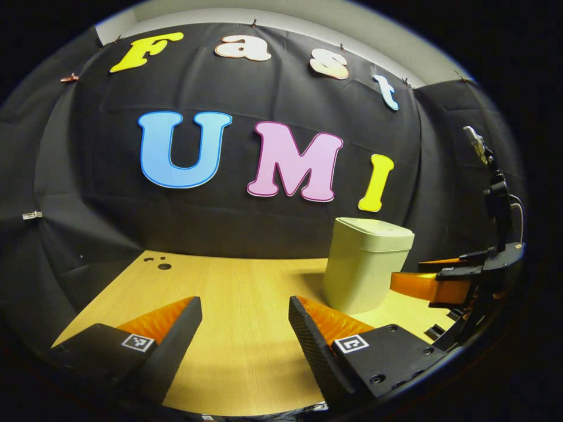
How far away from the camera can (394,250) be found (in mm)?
397

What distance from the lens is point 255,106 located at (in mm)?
584

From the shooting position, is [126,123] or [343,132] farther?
[343,132]

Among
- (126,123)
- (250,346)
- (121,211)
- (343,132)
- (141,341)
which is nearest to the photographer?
(141,341)

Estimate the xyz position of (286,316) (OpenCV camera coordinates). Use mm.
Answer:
(25, 324, 442)

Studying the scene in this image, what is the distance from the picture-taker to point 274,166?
663mm

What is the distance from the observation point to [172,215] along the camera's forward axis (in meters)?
0.621

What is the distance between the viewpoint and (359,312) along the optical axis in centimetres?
43.8

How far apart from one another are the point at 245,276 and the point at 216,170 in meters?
0.442

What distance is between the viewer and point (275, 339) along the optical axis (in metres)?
0.347

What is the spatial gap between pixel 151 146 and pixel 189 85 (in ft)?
0.966

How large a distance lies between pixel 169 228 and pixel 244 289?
15.29 inches

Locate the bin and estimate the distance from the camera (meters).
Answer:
[368,264], 0.394 meters

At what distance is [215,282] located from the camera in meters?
0.570

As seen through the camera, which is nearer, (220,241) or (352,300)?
(352,300)

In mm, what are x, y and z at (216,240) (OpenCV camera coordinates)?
(-251, 129, 704)

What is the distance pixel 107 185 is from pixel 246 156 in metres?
0.559

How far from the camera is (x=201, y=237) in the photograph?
0.684m
